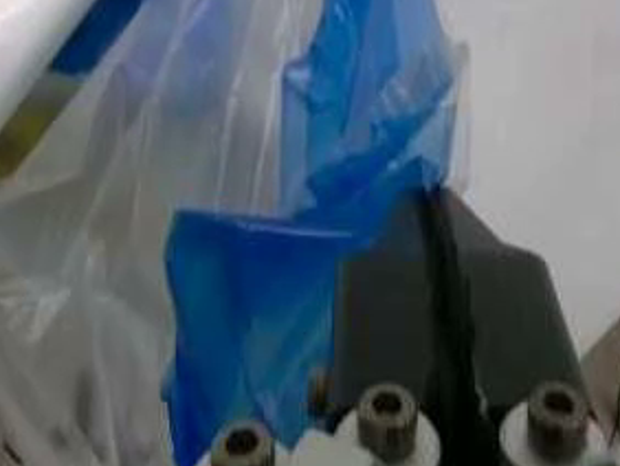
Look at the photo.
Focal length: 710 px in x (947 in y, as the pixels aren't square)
> The surface at 561,453 is how far from the camera, in cm? Return JSON.
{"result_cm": 8.2}
> The surface at 590,124 is how far from the camera, in cm? Return JSON.
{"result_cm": 51.4}
> The surface at 460,376 is how far from the camera, in cm? Return JSON.
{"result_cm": 9.7}
> The surface at 519,108 is how far from the camera, in cm? Return JSON.
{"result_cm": 48.4}
> The surface at 456,376 is how far from the camera, in cm? Return JSON.
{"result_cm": 9.9}
> The surface at 1,20 is how far from the camera, in cm? Return JSON.
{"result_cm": 26.6}
> From this vantage point, how far off is the surface at 425,339, in cm? Return JSON.
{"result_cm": 10.0}
> Estimate the distance that separates the surface at 460,376 and the surface at 561,453. In cm, please. Return JSON.
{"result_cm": 1.8}
